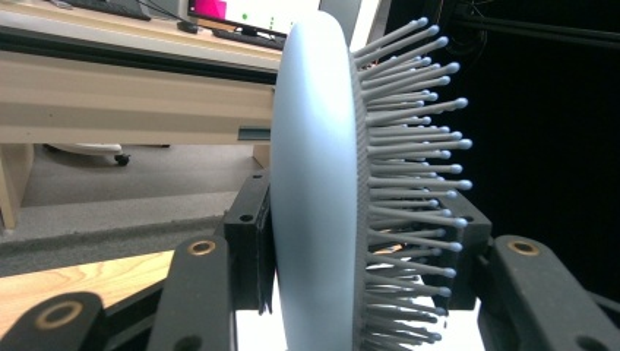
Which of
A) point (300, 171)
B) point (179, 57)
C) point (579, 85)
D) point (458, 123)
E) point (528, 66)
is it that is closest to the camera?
point (300, 171)

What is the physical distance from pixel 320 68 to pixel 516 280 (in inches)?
2.32

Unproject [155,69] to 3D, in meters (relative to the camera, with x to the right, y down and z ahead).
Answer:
(-0.400, -0.274, 0.815)

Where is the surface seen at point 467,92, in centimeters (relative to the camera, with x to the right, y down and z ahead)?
(63.2, -33.4, 127.5)

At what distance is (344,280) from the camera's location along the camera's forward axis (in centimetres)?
6.9

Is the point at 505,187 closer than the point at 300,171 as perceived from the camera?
No

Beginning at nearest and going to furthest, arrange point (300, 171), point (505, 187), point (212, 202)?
point (300, 171)
point (505, 187)
point (212, 202)

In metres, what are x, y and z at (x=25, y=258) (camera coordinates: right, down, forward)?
(-0.938, 0.271, 1.036)

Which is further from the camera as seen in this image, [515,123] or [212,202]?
[212,202]

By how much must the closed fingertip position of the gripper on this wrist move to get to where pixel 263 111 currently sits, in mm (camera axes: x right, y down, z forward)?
(-215, -288, 1285)

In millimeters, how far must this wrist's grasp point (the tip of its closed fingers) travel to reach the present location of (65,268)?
329

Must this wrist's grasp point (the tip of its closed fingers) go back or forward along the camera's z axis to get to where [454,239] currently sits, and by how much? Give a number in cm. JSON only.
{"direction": "back", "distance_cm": 3.4}

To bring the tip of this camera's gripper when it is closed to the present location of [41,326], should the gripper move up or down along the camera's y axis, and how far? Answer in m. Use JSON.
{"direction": "down", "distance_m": 0.018}

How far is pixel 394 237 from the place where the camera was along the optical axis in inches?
3.23

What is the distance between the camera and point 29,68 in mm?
937

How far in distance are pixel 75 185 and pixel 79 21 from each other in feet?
2.56

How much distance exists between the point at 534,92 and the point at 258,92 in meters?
1.01

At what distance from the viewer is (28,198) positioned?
4.112ft

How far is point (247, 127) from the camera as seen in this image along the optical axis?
1.41m

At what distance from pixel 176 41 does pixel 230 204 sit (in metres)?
0.77

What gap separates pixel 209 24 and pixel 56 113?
2.438ft

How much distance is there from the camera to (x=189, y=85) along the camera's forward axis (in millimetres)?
1187

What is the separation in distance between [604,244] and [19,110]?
180.1cm

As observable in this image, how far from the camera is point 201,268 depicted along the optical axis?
6.6 centimetres

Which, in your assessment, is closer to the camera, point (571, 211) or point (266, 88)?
point (571, 211)

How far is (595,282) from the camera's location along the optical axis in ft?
3.05

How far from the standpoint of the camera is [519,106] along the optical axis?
1.10 m
